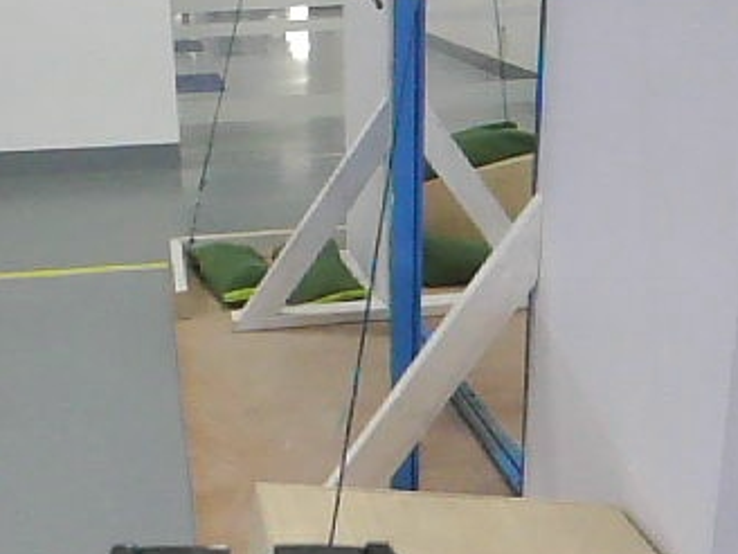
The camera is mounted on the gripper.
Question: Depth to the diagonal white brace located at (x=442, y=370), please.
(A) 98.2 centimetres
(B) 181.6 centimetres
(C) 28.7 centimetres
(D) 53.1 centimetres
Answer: (B)

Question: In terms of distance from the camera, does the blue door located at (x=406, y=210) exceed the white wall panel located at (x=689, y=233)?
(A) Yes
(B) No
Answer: (A)

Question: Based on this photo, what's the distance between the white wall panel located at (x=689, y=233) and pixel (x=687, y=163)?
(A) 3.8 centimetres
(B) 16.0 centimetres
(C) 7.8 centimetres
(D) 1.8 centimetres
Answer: (C)

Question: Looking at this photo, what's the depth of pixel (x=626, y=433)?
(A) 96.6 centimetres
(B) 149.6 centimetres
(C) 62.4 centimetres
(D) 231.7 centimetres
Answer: (B)

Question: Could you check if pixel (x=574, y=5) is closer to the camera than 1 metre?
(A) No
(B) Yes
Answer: (A)

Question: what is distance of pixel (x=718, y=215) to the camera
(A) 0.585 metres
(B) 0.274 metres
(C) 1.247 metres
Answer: (C)

